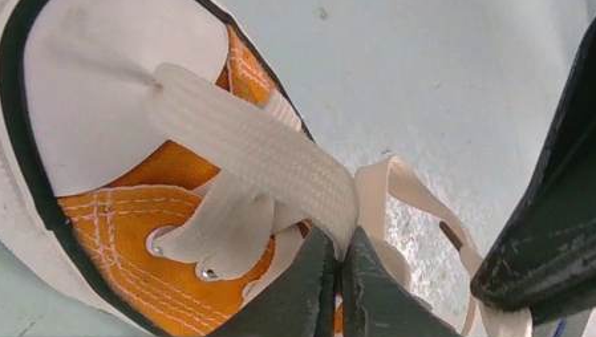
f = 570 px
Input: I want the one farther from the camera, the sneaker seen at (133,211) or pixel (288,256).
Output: Pixel (288,256) sits farther back.
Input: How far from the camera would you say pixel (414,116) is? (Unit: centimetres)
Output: 29.2 centimetres, roughly.
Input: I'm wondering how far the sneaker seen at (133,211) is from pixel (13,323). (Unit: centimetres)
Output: approx 6.0 centimetres
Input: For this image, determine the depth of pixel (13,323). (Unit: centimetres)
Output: That's 16.4 centimetres.
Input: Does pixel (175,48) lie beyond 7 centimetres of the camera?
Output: yep
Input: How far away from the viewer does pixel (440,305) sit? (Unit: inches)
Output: 13.3 inches.
